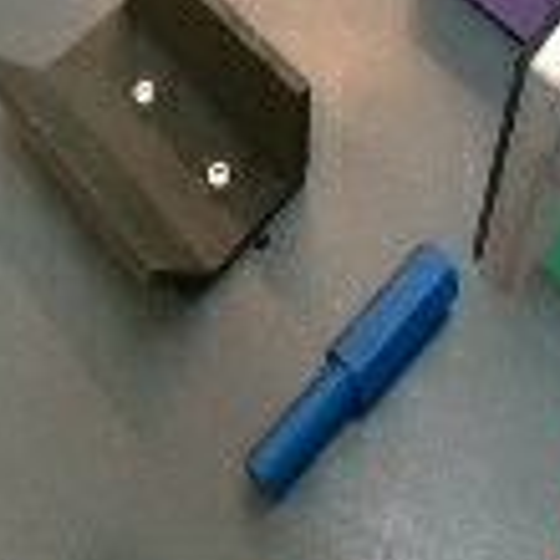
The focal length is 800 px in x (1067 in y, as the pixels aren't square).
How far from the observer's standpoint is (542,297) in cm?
32.8

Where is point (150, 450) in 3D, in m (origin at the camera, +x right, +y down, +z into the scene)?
(-0.049, 0.048, 0.304)

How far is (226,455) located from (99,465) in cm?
4.8

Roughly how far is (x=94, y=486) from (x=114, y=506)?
1.0 cm

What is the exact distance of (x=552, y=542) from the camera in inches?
11.35

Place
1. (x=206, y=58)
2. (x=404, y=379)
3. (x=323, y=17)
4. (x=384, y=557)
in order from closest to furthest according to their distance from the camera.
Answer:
(x=384, y=557), (x=404, y=379), (x=206, y=58), (x=323, y=17)

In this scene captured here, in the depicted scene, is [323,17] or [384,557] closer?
[384,557]

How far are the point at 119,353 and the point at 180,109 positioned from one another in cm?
9.3

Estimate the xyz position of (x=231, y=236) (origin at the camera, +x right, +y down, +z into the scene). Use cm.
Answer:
(-2.0, -1.4, 33.5)

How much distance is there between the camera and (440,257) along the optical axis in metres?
0.313

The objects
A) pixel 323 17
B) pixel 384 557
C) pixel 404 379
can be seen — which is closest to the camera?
pixel 384 557

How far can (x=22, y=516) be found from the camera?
0.295 m

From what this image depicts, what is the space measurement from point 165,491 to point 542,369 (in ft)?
0.496

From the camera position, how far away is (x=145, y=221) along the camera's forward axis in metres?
0.319

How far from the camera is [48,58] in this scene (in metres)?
0.384

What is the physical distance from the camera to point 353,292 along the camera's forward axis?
0.331m

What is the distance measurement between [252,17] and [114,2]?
71 millimetres

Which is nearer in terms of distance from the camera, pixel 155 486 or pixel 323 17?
pixel 155 486

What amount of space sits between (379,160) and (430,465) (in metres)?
0.109

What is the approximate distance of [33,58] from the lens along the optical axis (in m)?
0.385

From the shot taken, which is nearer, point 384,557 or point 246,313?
point 384,557

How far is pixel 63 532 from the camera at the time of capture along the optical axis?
0.293m

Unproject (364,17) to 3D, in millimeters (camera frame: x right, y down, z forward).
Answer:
(42, -98, 393)
